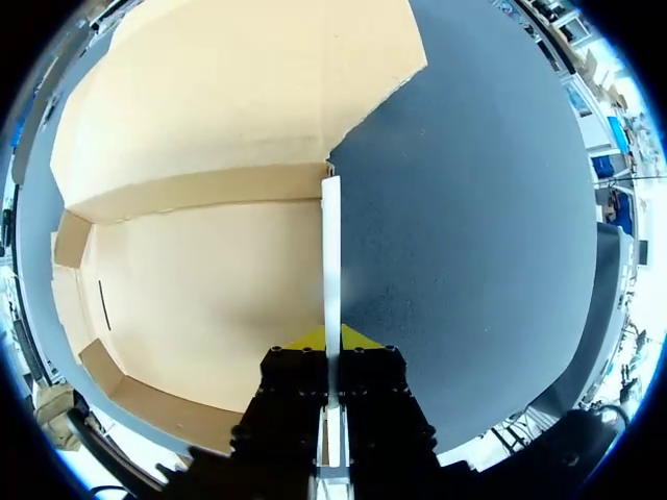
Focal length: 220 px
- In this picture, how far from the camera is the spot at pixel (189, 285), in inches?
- Around 4.0 in.
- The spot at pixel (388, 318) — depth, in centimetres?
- The spot at pixel (388, 318) sits about 11.8 cm away.
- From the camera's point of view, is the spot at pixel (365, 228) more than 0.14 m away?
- No
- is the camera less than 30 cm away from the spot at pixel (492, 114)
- Yes
